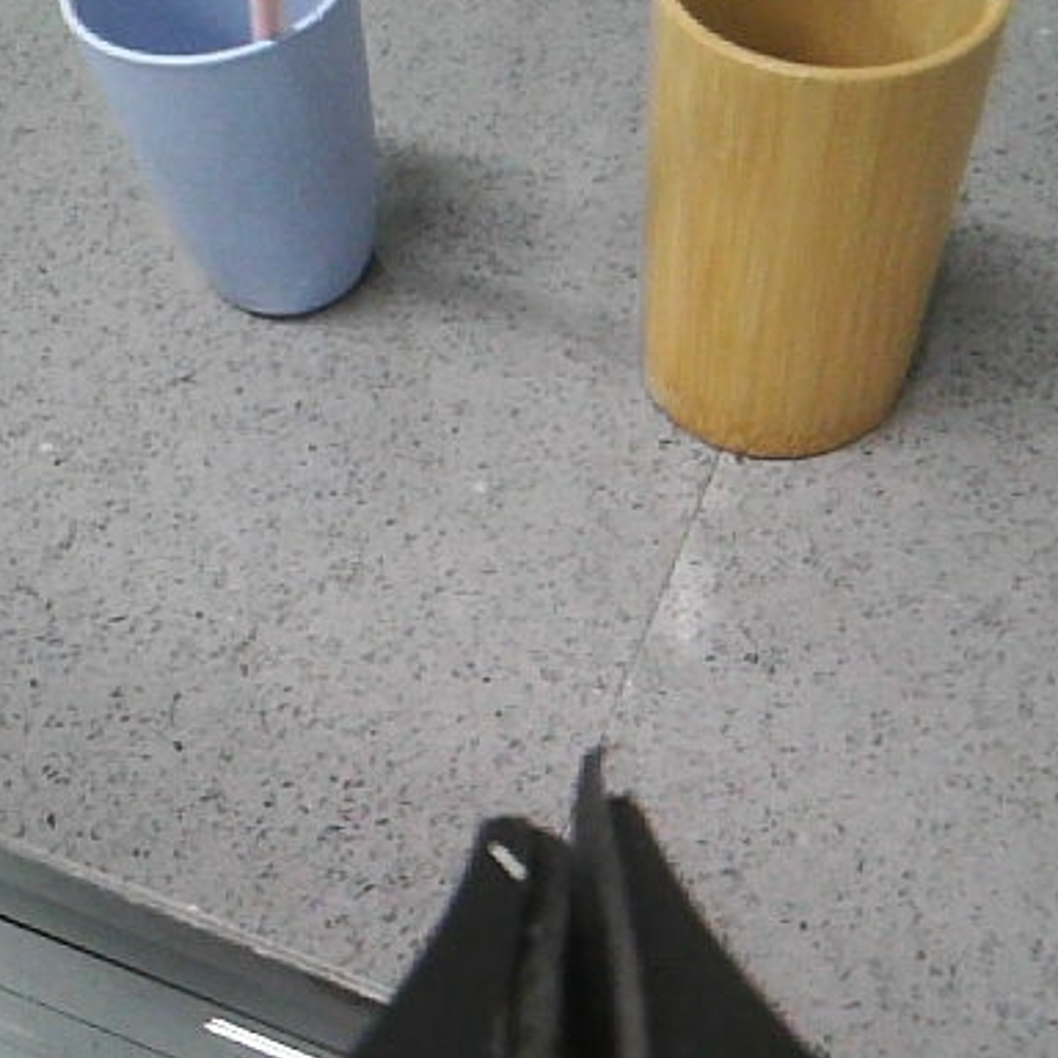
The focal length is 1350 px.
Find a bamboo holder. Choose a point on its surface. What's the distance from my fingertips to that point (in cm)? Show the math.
Where the fingertips would meet: pixel (574, 916), depth ≈ 11.7 cm
Bamboo holder: pixel (819, 39), depth ≈ 36.2 cm
Ahead = object depth − fingertip depth = 36.2 − 11.7 = 24.5 cm
Right of the fingertips ≈ 7.1 cm
Down from the fingertips ≈ -16.6 cm
Distance = √(ahead² + right² + down²) = √(24.5² + 7.1² + (-16.6)²) = 30.4 cm
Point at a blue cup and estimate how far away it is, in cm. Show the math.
Location: (252, 136)
Opposite edges: (123, 125), (367, 95)
Apparent span = √((367 − 123)² + (125 − 95)²) = 246 px
Actual span ≈ 6.7 cm
Distance from the camera = focal length × actual span / apparent span = 1350 × 6.7 / 246 = 36.8 cm
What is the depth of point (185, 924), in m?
0.327
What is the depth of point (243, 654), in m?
0.367
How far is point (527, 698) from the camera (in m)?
0.355
